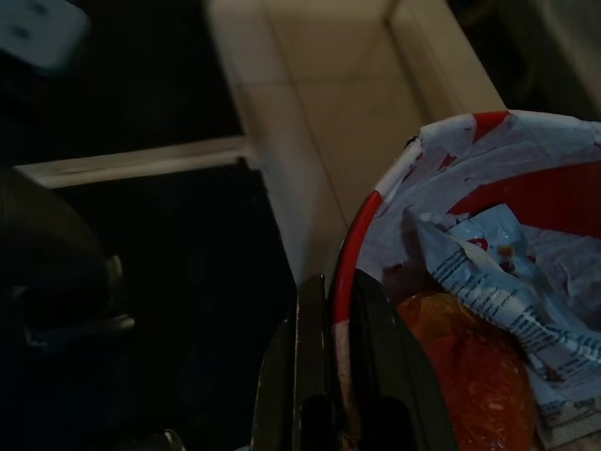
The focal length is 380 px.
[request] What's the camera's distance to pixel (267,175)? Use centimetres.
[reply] 94.9 cm.
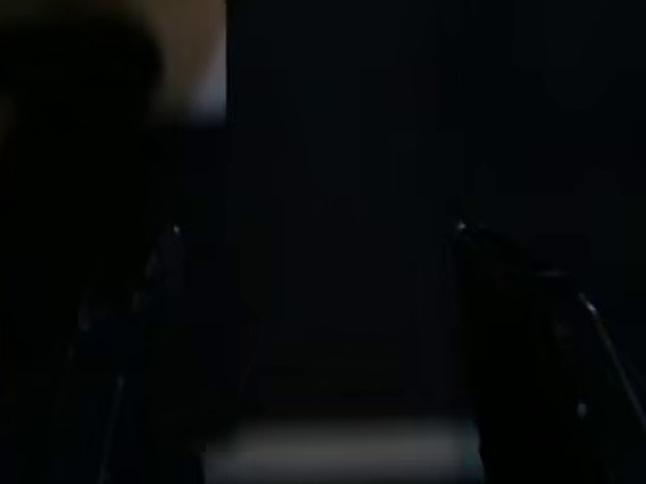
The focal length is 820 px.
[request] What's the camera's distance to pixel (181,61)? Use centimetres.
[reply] 72.4 cm.
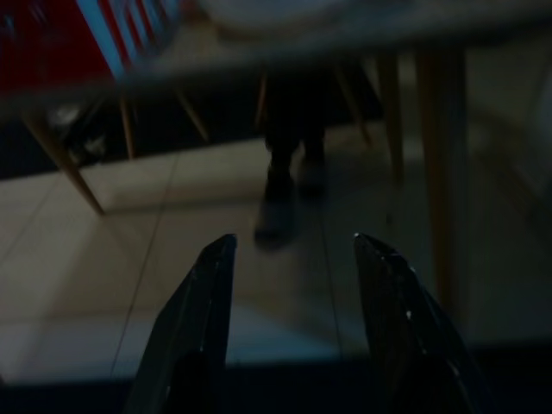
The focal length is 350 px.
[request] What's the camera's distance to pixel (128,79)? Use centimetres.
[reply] 32.7 cm.
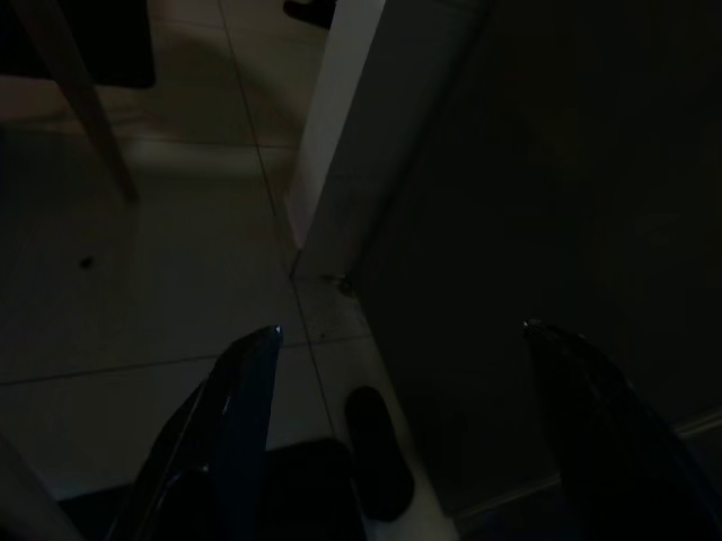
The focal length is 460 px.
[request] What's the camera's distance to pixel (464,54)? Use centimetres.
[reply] 63.8 cm.
